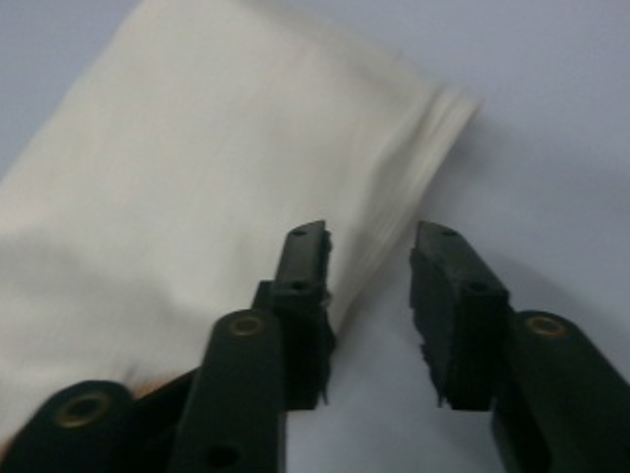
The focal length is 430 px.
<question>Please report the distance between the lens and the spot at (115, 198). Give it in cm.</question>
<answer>17.2 centimetres</answer>
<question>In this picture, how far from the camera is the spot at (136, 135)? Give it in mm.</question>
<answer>181 millimetres</answer>
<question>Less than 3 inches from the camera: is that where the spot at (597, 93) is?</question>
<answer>nope</answer>
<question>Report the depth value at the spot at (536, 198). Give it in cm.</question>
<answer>14.2 centimetres</answer>
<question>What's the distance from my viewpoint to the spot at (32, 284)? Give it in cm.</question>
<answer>16.5 centimetres</answer>
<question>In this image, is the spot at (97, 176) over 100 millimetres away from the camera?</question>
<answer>yep</answer>
